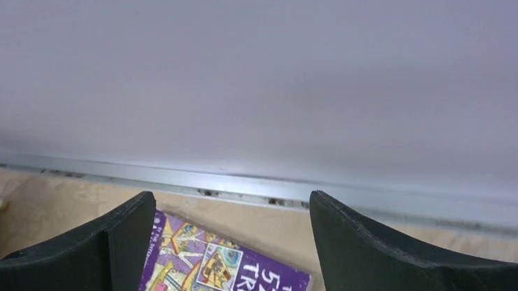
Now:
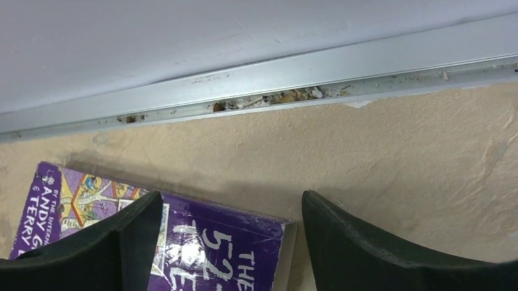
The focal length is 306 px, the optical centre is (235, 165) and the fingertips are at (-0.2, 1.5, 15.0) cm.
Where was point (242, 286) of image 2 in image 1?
out of view
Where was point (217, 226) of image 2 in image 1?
[271, 269]
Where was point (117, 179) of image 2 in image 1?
[207, 230]
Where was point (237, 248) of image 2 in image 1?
[282, 284]
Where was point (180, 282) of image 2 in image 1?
out of view
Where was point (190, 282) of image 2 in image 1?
out of view
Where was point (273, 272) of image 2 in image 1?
out of view
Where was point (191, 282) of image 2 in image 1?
out of view
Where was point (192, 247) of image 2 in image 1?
[254, 279]
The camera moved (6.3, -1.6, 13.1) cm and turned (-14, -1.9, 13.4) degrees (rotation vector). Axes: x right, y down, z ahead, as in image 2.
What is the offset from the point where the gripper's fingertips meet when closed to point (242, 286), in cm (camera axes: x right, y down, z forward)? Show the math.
In image 1: out of view, so can't triangulate
Estimated depth: about 14.0 cm
Right of the camera = (x - centre x) * depth / focal length = (242 - 235) * 14.0 / 306 = 0.3 cm
Down from the camera = (y - centre y) * depth / focal length = (286 - 165) * 14.0 / 306 = 5.5 cm
Offset = (right, down, depth) - fingertips = (0.3, 5.5, 14.0) - (-0.2, 1.5, 15.0) = (0.5, 4.0, -1.0) cm
Would the fingertips close on that exact spot? maybe
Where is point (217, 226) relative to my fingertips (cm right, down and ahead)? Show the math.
In image 1: (271, 269)
Lens distortion: small
Corrected for the turn = (271, 269) rotated by (14, 1.9, -13.4) degrees = (293, 180)
Shift in x = 293 - 217 = 76 px
Pixels from centre = 293 - 235 = 58 px
Depth = (focal length * move right - pixels from centre * move ahead) / shift = (306 * 6.3 - 58 * 13.1) / 76 = (1927.8 - 759.8) / 76 = 1168 / 76 = 15.4 cm
Right of the camera = (x - centre x) * depth / focal length = (217 - 235) * 15.4 / 306 = -0.9 cm
Down from the camera = (y - centre y) * depth / focal length = (226 - 165) * 15.4 / 306 = 3.1 cm
Offset = (right, down, depth) - fingertips = (-0.9, 3.1, 15.4) - (-0.2, 1.5, 15.0) = (-0.7, 1.6, 0.4) cm
Would the fingertips close on that exact spot? maybe
